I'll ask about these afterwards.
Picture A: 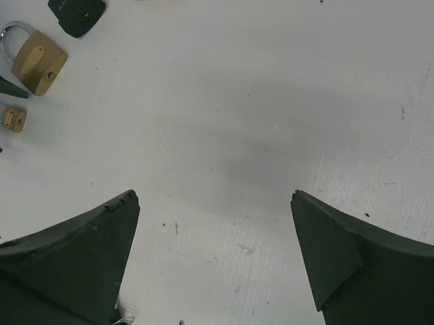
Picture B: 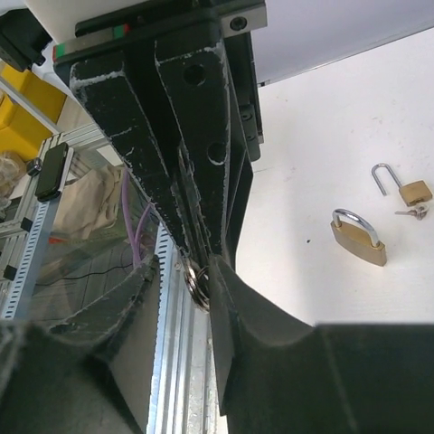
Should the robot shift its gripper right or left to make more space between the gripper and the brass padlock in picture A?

right

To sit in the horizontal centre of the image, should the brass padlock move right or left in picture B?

left

